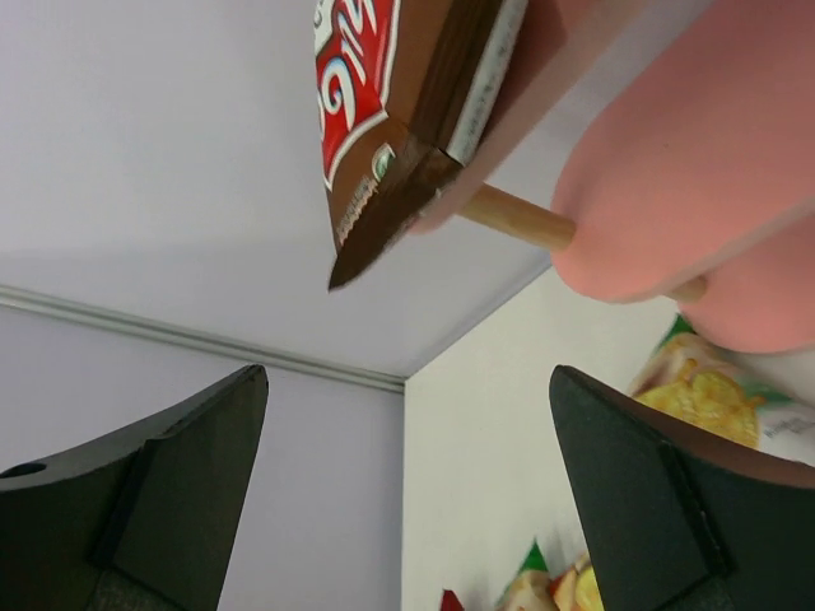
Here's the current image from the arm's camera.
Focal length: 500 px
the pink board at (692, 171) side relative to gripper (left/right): right
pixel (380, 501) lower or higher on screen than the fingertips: lower
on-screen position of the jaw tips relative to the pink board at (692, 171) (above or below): below
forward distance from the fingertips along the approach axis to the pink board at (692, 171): 8 inches
